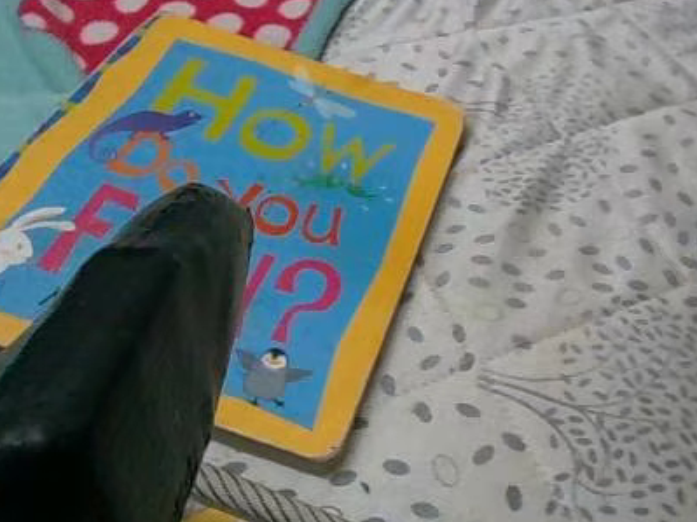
[request] The spot at (63,0) vs the book at (324,240): is the first one farther from the camera?
[reply] yes
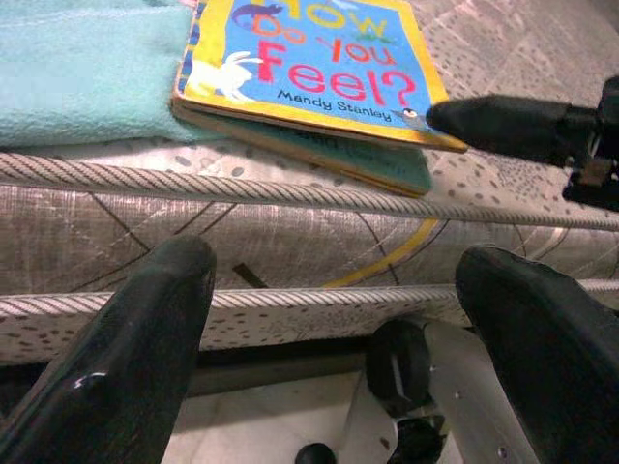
[request] The spot at (435,266) vs the mattress piping at (289,188): is the first one farther from the camera?
[reply] yes
